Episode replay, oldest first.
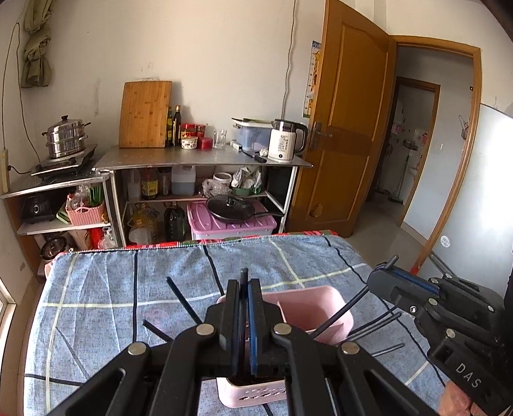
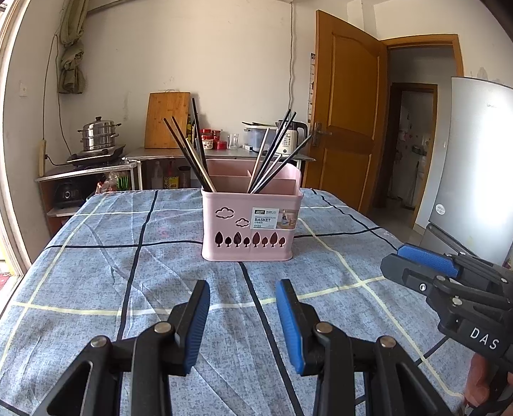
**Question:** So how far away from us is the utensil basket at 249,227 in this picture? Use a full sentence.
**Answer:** In this image, the depth of the utensil basket at 249,227 is roughly 31.8 cm.

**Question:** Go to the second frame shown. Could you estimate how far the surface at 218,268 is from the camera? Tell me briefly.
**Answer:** The surface at 218,268 is at a depth of 30.1 cm.

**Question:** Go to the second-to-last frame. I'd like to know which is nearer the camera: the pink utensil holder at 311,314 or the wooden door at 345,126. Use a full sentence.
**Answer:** From the camera's viewpoint, the closer of the pink utensil holder at 311,314 and the wooden door at 345,126 is the pink utensil holder.

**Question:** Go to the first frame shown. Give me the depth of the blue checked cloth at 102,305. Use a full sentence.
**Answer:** Seen from the camera, the blue checked cloth at 102,305 lies at a depth of 29.0 cm.

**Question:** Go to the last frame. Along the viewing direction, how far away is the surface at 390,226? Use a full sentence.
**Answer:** The distance between the lens and the surface at 390,226 is 244.8 cm.

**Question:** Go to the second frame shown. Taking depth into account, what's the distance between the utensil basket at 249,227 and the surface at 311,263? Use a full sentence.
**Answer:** The vector from the utensil basket at 249,227 to the surface at 311,263 has a length of 11.7 cm.

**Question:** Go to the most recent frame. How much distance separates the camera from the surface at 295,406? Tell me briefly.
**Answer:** The camera depth at the surface at 295,406 is 12.7 cm.

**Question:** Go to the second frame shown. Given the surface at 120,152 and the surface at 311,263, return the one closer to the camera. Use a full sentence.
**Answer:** Between the surface at 120,152 and the surface at 311,263, the one closer to the camera is the surface at 311,263.

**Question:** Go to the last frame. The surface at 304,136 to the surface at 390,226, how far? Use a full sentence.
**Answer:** The real-world distance between the surface at 304,136 and the surface at 390,226 is approximately 190.9 cm.

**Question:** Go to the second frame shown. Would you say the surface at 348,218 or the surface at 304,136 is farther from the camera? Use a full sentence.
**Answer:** Seen from the camera, of the surface at 348,218 and the surface at 304,136 the further one is the surface at 304,136.

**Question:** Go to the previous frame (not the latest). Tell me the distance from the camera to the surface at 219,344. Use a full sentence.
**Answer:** The surface at 219,344 has a depth from the camera of 6.9 cm.

